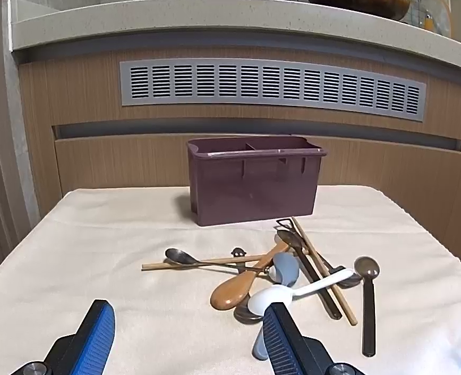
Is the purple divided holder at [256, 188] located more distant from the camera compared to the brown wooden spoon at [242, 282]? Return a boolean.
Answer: true
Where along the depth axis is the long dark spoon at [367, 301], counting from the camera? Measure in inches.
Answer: 11.8 inches
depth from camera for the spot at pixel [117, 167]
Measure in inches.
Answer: 22.5 inches
